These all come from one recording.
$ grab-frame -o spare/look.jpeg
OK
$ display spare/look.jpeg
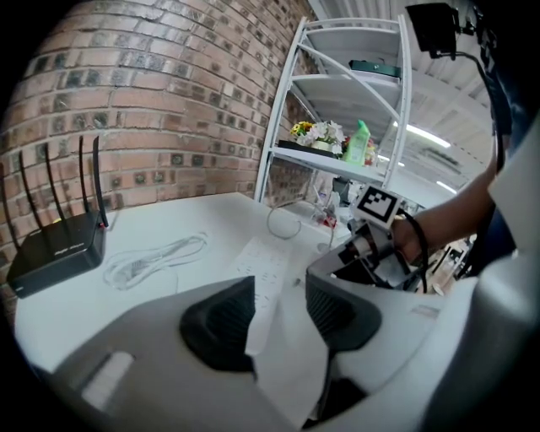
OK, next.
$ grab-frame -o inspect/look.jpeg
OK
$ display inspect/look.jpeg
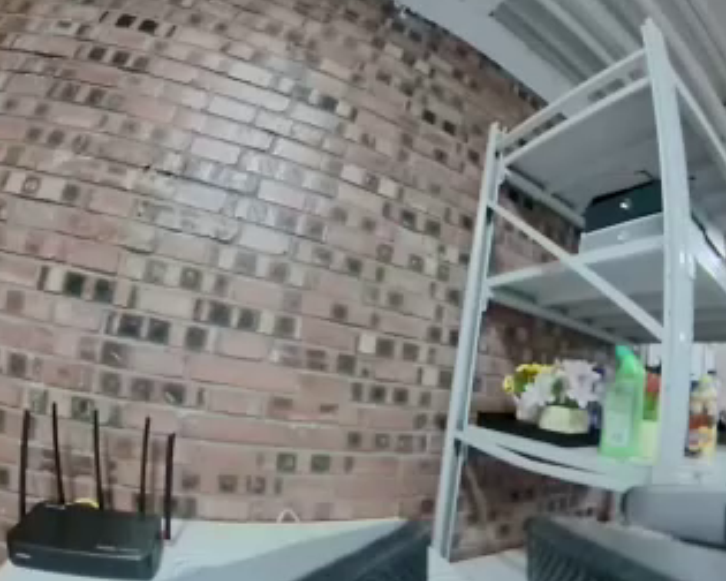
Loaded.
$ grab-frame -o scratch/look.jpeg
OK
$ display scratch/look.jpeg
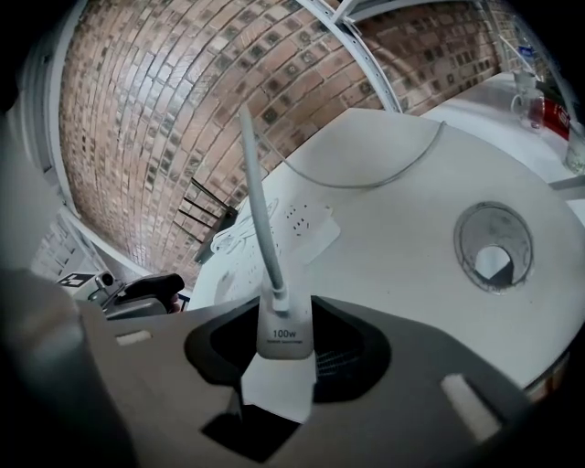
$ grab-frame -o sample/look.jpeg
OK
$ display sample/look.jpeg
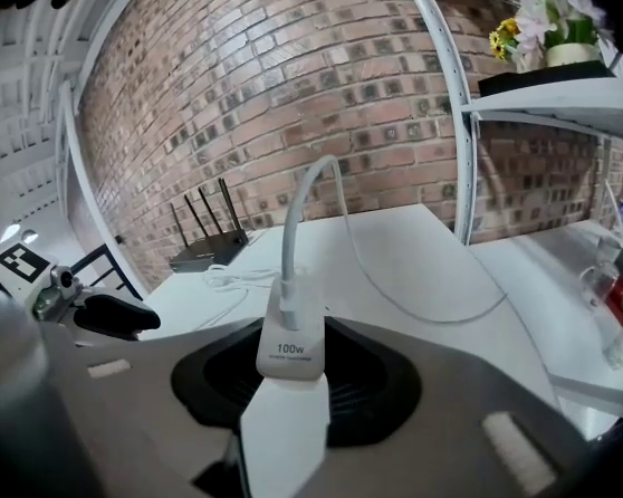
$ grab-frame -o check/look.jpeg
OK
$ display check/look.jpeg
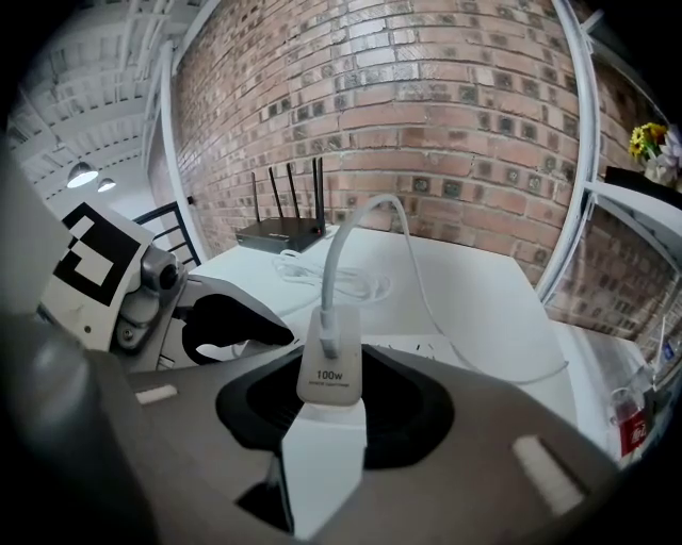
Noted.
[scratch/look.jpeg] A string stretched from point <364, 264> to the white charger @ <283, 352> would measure 0.086 metres.
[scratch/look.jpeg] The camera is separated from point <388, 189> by 0.122 metres.
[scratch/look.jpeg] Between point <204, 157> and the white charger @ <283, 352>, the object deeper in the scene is point <204, 157>.
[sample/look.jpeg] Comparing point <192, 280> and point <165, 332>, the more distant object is point <192, 280>.
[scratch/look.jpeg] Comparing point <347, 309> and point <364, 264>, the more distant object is point <364, 264>.
